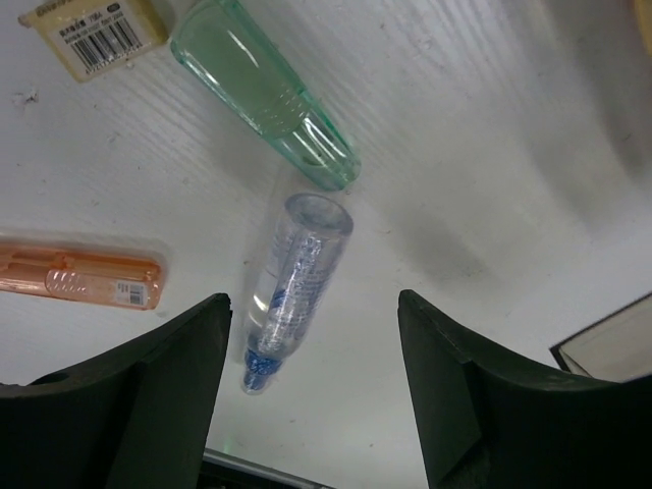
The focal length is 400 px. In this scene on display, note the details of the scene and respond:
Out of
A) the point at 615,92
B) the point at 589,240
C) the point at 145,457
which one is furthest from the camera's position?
the point at 589,240

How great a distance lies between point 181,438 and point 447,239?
0.158 m

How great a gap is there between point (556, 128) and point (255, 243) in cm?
14.7

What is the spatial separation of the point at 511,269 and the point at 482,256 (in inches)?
0.98

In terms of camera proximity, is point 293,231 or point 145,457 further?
point 293,231

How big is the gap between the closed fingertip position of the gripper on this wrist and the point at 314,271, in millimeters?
31

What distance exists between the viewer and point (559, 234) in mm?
219

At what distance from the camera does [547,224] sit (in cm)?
21.3

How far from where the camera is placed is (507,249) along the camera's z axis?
0.726ft

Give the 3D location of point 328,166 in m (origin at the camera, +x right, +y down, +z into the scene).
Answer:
(0.000, -0.033, 0.162)

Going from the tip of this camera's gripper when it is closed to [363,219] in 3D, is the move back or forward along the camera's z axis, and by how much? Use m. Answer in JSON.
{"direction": "forward", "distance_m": 0.047}

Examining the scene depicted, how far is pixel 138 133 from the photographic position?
0.509 feet

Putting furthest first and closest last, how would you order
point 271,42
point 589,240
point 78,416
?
point 589,240 > point 271,42 > point 78,416

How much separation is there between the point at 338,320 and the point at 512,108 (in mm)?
146

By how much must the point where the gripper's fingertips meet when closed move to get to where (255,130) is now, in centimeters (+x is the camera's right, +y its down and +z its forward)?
(-2.2, -6.3, 0.4)

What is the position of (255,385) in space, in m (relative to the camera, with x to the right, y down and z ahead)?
(-0.043, 0.082, 0.238)

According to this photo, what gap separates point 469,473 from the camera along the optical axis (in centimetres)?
7.7

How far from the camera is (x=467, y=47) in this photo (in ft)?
0.488

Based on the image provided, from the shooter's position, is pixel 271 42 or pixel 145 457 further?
pixel 271 42

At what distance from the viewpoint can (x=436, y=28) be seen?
0.470ft

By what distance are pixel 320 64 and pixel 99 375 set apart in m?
0.123

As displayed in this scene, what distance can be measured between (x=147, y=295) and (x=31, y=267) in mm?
51

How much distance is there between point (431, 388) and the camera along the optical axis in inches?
4.04

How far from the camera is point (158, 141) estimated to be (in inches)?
6.22

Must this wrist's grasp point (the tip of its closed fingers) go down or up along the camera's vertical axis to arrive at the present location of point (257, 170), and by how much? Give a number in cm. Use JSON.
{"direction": "up", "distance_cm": 5.2}

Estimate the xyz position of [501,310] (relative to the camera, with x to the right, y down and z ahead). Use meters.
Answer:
(0.111, 0.040, 0.257)

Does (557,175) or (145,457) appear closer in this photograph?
(145,457)
